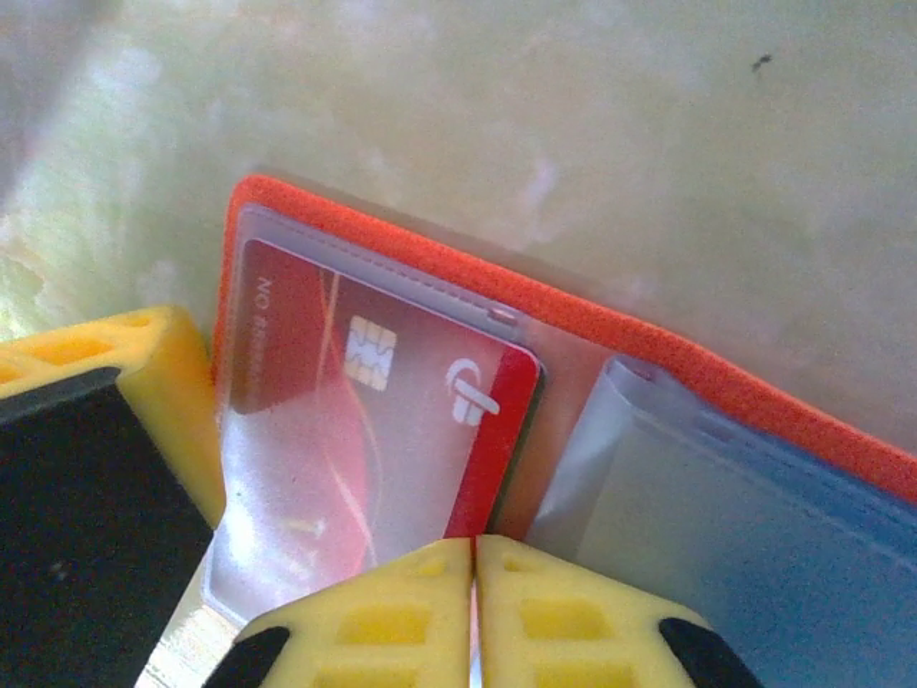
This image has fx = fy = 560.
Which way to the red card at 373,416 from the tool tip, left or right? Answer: Left, no doubt.
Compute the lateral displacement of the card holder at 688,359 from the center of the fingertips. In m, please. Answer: I'd say 0.028 m right.
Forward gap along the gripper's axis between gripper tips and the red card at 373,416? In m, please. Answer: It's 0.014 m.
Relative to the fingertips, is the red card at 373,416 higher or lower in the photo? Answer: The red card at 373,416 is higher in the photo.
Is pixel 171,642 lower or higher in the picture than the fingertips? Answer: Pixel 171,642 is lower in the picture.
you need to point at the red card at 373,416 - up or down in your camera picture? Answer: Looks like up.
